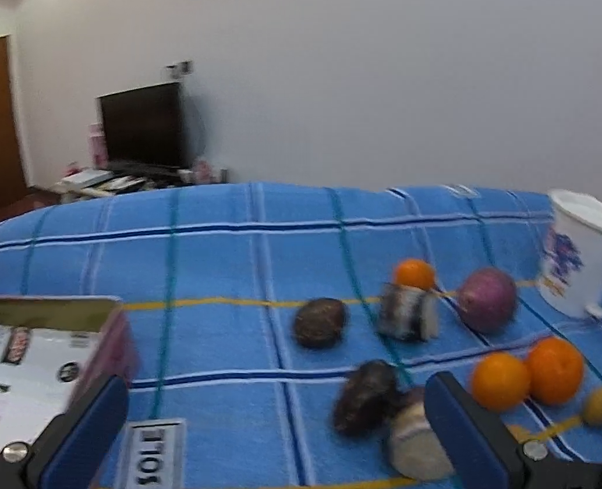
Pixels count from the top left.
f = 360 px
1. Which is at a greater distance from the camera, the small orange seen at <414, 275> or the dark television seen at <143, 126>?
The dark television.
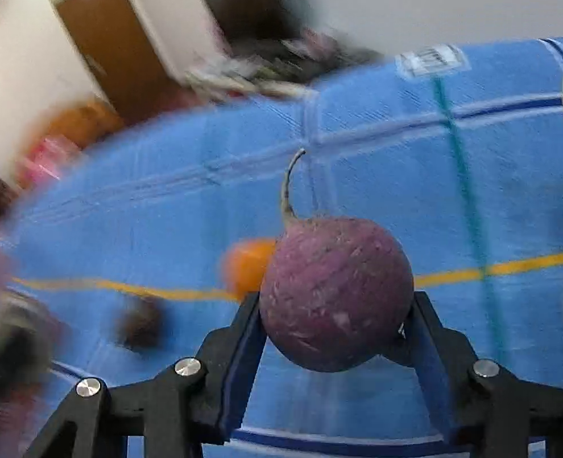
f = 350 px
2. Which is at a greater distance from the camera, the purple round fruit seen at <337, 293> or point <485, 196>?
Point <485, 196>.
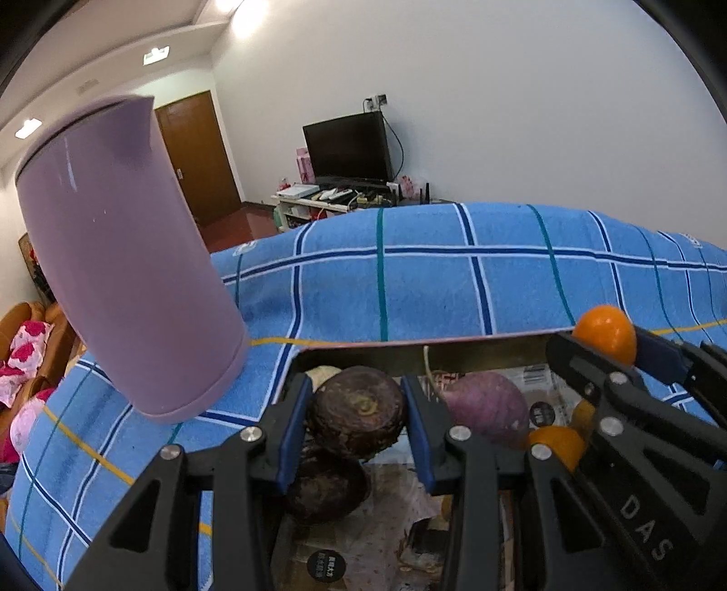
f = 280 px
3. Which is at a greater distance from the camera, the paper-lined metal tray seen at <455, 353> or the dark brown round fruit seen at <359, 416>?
The paper-lined metal tray.
